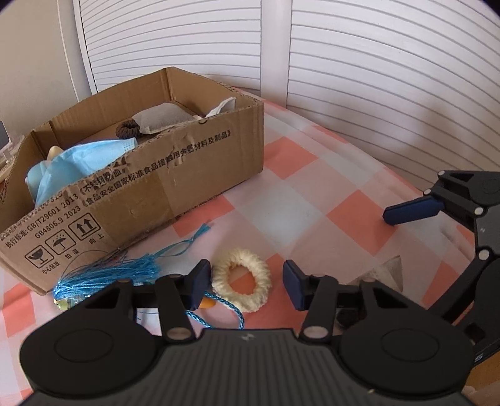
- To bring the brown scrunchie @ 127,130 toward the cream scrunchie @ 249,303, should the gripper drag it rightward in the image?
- yes
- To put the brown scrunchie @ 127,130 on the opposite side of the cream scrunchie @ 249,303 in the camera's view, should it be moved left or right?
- right
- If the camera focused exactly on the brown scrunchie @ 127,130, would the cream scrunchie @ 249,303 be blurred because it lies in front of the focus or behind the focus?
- in front of the focus
